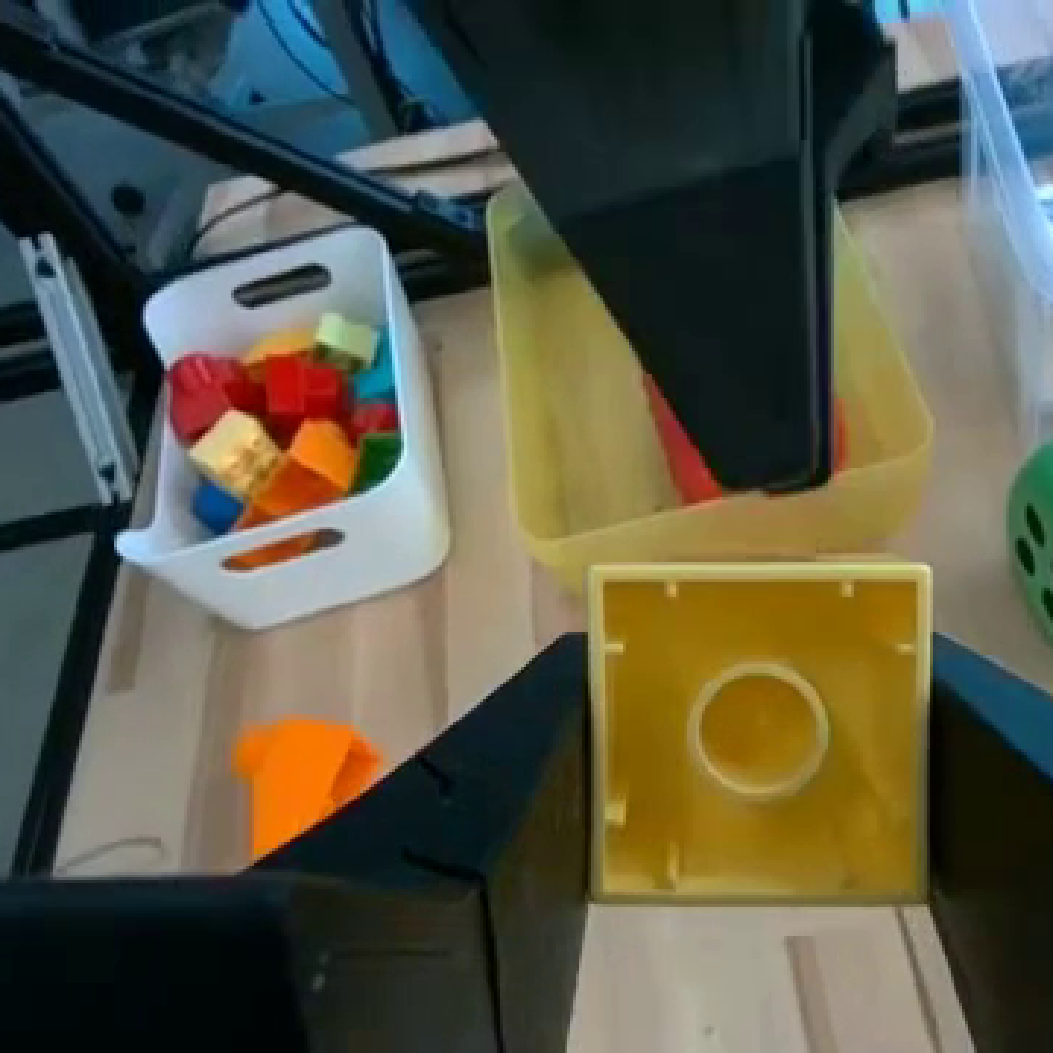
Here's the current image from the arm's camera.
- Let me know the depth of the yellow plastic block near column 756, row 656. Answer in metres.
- around 0.088 m
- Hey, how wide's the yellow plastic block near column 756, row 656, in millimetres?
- around 31 mm
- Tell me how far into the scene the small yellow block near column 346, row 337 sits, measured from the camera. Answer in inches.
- around 20.7 in
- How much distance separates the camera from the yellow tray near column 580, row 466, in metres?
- around 0.507 m
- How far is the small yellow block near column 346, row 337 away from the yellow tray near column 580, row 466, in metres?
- around 0.151 m
